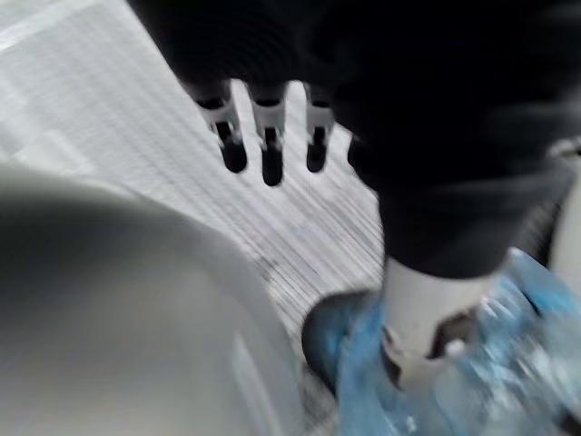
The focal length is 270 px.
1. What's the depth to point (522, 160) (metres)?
about 0.044 m
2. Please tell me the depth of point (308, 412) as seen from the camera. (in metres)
about 0.486 m
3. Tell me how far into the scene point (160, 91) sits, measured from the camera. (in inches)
about 20.9 in
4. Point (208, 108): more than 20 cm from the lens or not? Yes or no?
no
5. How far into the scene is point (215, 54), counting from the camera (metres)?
about 0.068 m
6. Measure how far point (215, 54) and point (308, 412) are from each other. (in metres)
about 0.563 m
